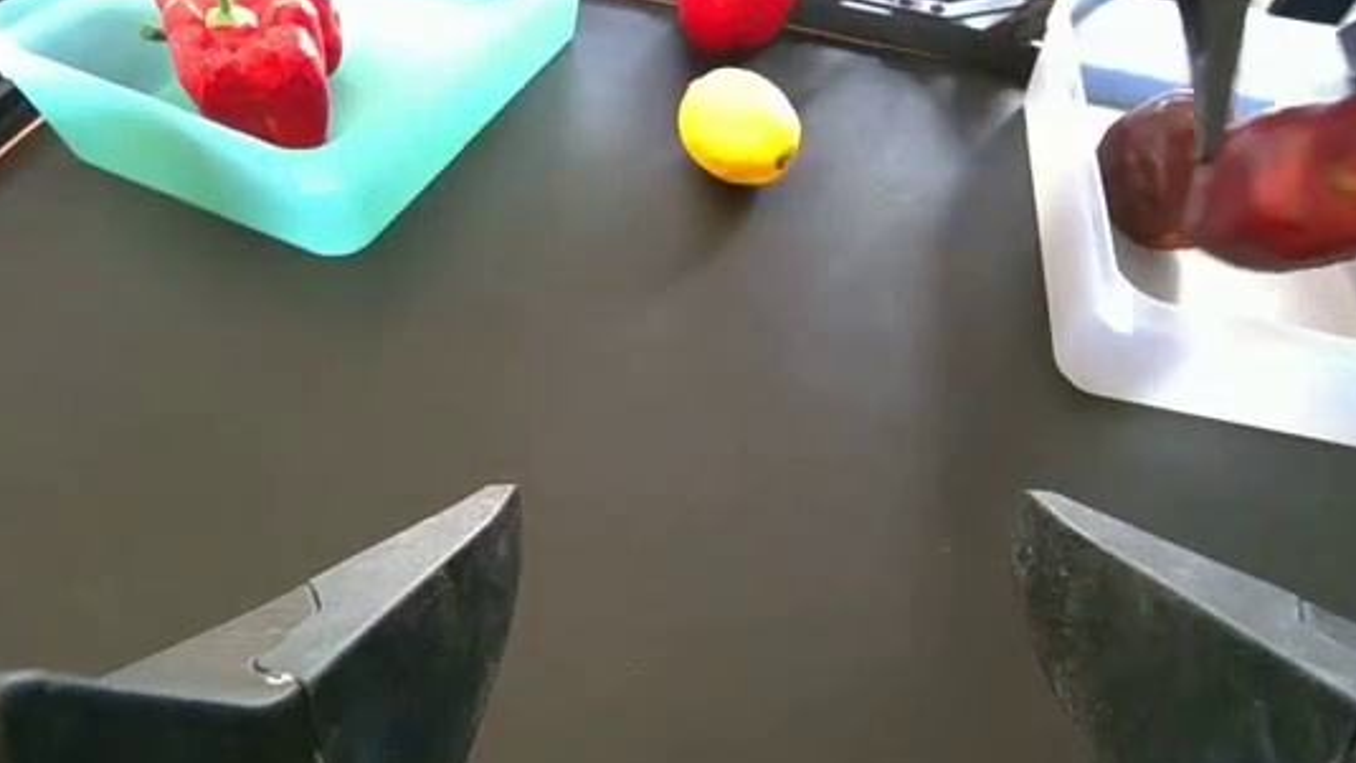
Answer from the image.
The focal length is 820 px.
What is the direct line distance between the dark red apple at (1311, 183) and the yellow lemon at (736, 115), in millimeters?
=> 235 millimeters
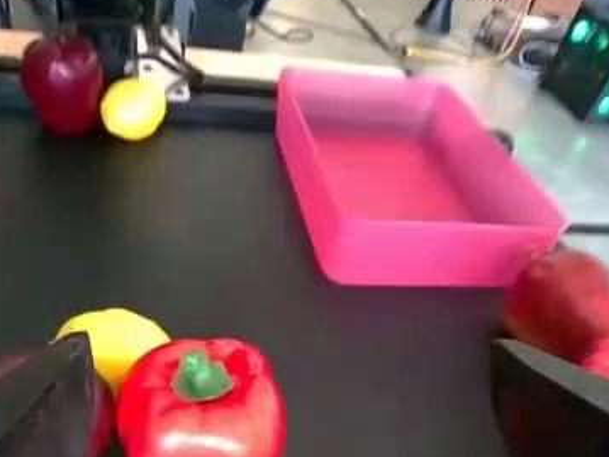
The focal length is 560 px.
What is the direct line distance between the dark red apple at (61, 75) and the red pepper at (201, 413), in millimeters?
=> 354 millimeters
